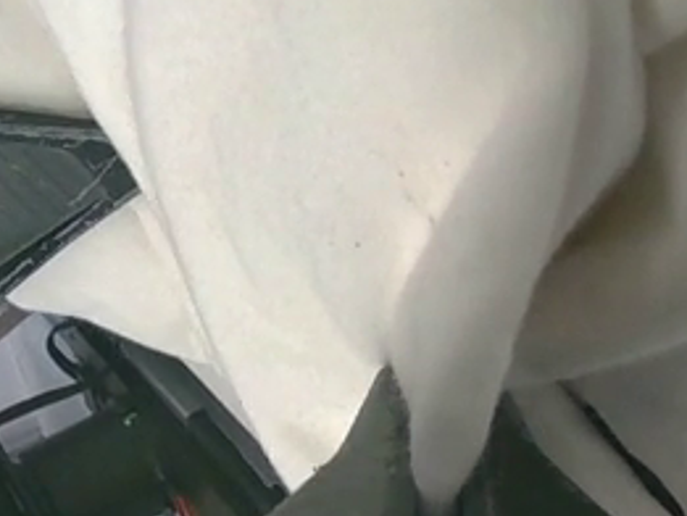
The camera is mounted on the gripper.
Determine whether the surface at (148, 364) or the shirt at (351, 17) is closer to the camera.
The shirt at (351, 17) is nearer.
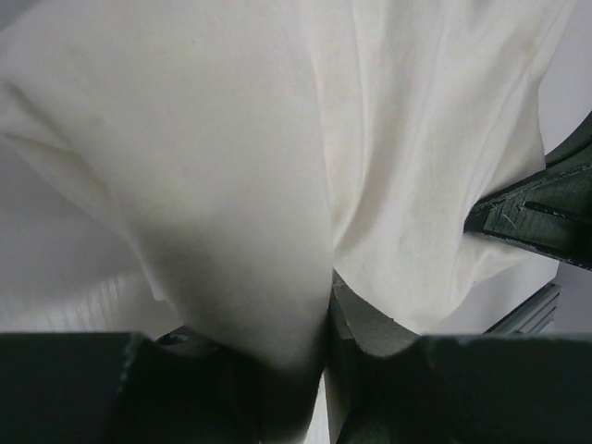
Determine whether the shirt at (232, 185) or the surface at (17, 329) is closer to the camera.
The shirt at (232, 185) is nearer.
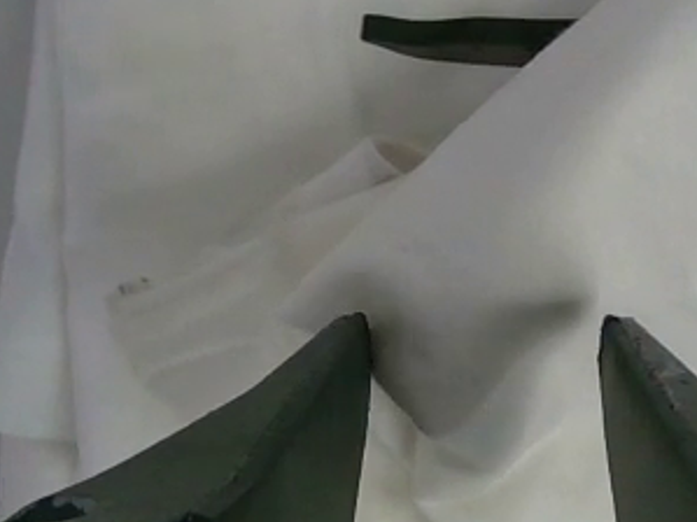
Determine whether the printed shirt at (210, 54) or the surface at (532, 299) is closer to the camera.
The surface at (532, 299) is nearer.
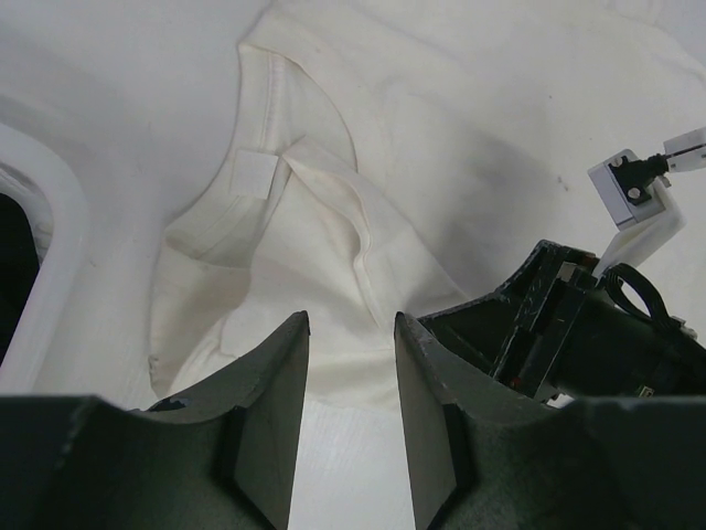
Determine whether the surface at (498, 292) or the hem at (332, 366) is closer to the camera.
The surface at (498, 292) is nearer.
